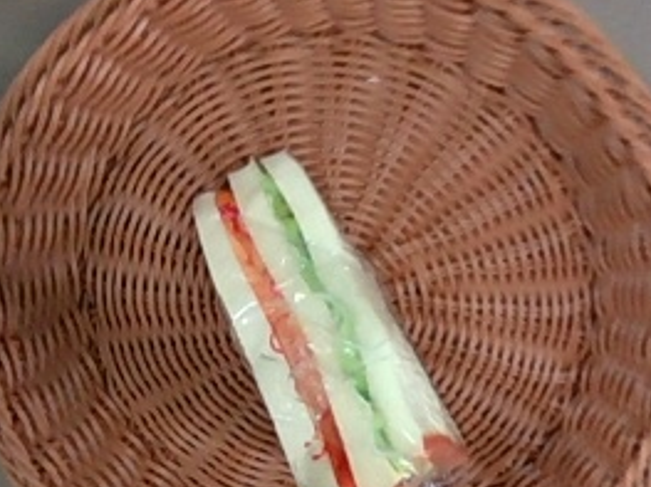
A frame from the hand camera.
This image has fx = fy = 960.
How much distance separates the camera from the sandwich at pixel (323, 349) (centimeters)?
32.8

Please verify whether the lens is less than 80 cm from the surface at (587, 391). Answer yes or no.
yes

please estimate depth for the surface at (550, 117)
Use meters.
0.376

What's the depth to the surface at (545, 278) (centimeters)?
39.6

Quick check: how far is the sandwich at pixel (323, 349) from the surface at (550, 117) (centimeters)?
13.3

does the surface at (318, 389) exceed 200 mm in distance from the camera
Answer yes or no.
yes

